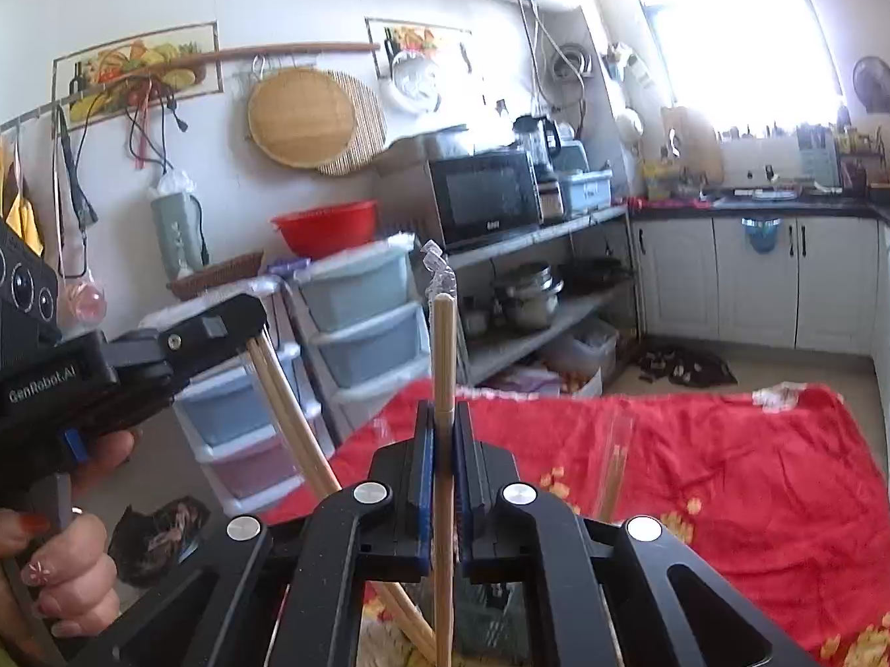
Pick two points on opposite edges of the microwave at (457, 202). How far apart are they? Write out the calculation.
Real size ≈ 27.2 cm
Opposite edges: (454, 157), (462, 248)
Size in the image = sqrt((462 - 454)^2 + (248 - 157)^2) = 91 px
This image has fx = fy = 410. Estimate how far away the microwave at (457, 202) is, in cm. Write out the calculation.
Depth = focal length * real size / size in the image = 410 * 27.2 / 91 = 122.5 cm
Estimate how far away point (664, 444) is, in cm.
46.4
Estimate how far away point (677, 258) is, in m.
1.680
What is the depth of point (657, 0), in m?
1.662
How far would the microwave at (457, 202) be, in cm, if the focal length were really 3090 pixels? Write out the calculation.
Depth = focal length * real size / size in the image = 3090 * 27.2 / 91 = 923.6 cm
